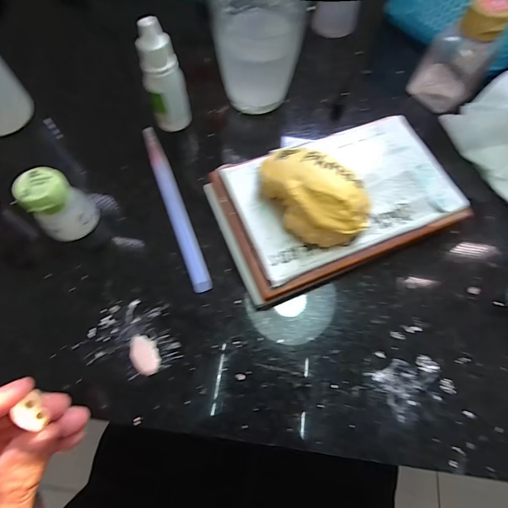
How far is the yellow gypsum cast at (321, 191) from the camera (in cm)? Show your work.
Endpoints: (260, 194), (367, 194)
Physical span ≈ 6.3 cm
Apparent span = 367 - 260 = 107 px
Focal length ≈ 310 px
Depth = focal length * physical span / apparent span = 310 * 6.3 / 107 = 18.3 cm
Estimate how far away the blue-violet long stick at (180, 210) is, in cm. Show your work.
Endpoints: (147, 127), (205, 292)
Physical span ≈ 12.4 cm
Apparent span = sqrt((205 - 147)^2 + (292 - 127)^2) = 175 px
Depth = focal length * physical span / apparent span = 310 * 12.4 / 175 = 22.0 cm
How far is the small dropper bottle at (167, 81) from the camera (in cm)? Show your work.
Endpoints: (142, 17), (180, 130)
Physical span ≈ 8.3 cm
Apparent span = sqrt((180 - 142)^2 + (130 - 17)^2) = 119 px
Depth = focal length * physical span / apparent span = 310 * 8.3 / 119 = 21.6 cm
